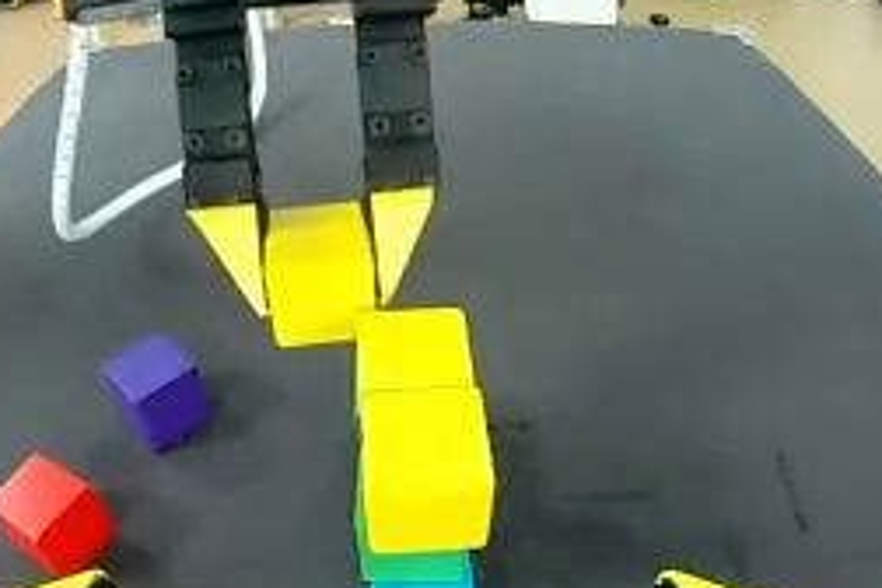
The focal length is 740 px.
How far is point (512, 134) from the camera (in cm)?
47.9
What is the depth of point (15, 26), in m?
3.308
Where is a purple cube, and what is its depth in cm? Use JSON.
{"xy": [159, 383], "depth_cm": 27.4}
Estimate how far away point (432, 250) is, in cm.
38.5
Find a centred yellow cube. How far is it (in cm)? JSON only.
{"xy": [432, 481], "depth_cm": 16.7}
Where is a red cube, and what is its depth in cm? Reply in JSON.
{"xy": [50, 509], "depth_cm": 22.9}
